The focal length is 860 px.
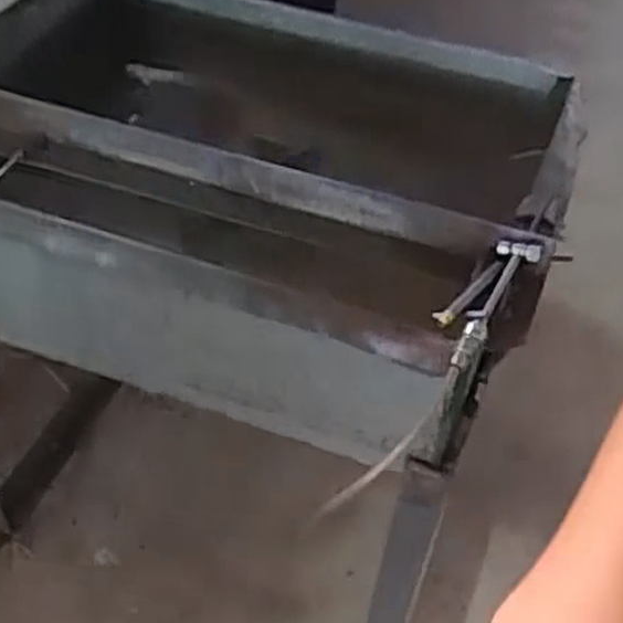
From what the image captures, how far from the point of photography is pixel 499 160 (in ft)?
4.27

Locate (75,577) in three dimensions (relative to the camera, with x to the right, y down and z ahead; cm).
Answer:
(-43.1, 48.3, 150.2)

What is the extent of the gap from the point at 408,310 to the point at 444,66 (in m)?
0.49

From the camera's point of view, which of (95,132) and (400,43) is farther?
(400,43)

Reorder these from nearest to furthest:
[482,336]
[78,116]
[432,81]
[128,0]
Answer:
[482,336], [78,116], [432,81], [128,0]

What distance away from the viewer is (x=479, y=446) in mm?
1591

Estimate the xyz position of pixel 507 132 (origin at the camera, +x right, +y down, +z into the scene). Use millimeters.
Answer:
(277, -248, 1264)

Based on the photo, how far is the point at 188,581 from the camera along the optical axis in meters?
1.48

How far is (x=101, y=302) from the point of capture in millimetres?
924

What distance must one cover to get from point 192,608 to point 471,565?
52.6 centimetres

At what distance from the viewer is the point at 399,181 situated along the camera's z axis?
4.383 feet

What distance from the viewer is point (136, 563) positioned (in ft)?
4.99

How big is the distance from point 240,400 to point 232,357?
67mm

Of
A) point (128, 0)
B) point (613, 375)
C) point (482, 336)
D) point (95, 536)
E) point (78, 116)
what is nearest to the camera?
point (482, 336)

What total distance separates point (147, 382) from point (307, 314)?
292 millimetres

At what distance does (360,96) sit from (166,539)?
0.86 m

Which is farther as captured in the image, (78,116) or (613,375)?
(613,375)

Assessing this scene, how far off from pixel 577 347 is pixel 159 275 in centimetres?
130.2

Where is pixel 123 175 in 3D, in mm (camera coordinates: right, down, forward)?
(-206, -145, 960)

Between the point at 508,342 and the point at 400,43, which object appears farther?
the point at 400,43

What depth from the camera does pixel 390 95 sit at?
1.22m

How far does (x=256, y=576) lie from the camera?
1489 mm

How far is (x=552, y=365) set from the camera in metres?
1.88
